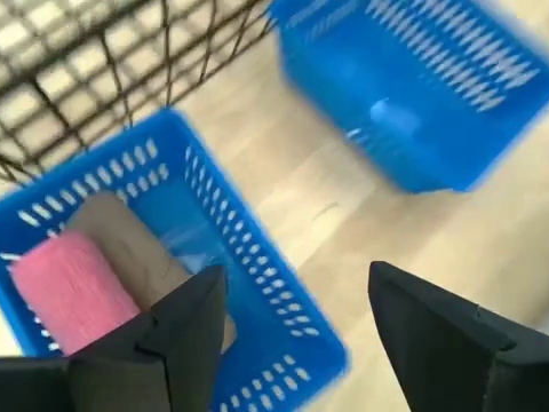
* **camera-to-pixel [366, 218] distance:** 0.242 meters
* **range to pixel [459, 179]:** 0.197 meters
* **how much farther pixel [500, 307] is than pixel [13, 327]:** 0.089 meters
